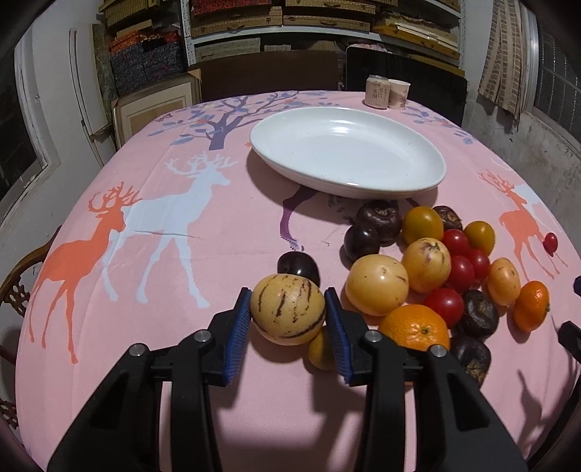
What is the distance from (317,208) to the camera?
0.703ft

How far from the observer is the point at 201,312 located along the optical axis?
0.462 feet

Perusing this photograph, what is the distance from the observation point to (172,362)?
63 millimetres

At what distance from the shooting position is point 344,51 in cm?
99.8

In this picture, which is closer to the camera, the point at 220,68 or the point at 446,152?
the point at 446,152

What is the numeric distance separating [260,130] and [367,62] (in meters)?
1.306

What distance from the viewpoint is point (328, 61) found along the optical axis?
1.013 m

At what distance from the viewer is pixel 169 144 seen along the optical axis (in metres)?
0.338

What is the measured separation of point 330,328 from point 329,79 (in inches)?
56.88

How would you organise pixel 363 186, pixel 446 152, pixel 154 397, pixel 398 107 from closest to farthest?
pixel 154 397, pixel 363 186, pixel 446 152, pixel 398 107

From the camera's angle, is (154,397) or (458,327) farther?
(458,327)

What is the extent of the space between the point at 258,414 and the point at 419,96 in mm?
1691

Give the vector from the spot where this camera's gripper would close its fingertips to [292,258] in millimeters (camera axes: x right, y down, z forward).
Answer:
(4, -22, 14)

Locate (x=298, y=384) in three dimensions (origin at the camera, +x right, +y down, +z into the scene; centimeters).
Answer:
(0.6, 8.4, 11.0)

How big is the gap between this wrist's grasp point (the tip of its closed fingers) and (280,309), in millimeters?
30

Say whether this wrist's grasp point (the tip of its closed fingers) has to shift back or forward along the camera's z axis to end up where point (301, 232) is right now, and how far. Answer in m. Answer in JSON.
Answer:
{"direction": "forward", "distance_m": 0.063}

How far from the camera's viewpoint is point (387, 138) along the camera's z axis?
1.018 ft

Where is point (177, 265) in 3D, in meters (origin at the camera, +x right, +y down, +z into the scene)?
(-0.090, 0.022, 0.167)

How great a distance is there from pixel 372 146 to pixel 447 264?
234 millimetres

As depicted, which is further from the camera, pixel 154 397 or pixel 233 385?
pixel 233 385

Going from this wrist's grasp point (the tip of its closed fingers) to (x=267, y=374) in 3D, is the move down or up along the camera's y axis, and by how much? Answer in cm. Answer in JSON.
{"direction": "down", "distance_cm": 4.5}

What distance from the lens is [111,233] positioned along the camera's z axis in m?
0.190

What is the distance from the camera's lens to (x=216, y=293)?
15.2 centimetres

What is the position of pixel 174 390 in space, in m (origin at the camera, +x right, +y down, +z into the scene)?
(-0.032, 0.043, 0.046)

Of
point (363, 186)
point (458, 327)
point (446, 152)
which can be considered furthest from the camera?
point (446, 152)

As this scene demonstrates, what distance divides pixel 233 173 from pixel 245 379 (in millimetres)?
225

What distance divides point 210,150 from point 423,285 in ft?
1.056
